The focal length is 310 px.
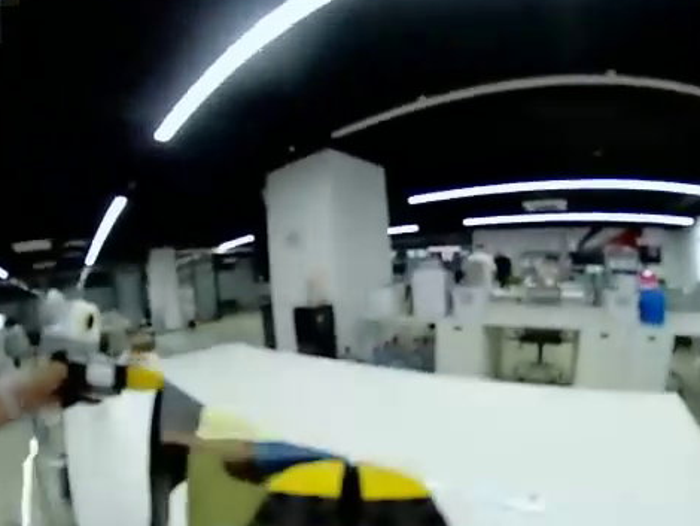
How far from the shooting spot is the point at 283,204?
3.345 m

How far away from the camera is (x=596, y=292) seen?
4.226 meters

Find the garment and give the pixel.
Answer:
[277,453]

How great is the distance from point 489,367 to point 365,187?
7.441 ft

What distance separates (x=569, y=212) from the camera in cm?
486.7

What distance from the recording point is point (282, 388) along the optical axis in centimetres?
106.8

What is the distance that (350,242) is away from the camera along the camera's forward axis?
3.155 m

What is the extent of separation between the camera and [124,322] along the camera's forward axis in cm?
445.3

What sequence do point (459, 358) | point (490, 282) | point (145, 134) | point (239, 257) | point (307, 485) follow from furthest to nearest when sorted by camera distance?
point (239, 257), point (490, 282), point (145, 134), point (459, 358), point (307, 485)

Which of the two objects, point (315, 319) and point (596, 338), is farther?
point (315, 319)

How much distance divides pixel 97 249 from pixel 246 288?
10.565 feet

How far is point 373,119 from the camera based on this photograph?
2.798 metres

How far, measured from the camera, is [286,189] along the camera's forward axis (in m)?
3.335

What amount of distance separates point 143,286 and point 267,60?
5011mm

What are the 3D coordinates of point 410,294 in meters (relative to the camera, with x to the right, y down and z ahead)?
(0.557, 0.283, 2.839)

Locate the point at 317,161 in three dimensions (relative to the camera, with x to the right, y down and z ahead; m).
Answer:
(-0.323, -1.063, 3.125)

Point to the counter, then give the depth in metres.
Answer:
[569, 452], 0.459 metres

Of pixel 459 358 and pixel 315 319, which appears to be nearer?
pixel 459 358

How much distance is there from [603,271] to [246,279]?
6682 mm
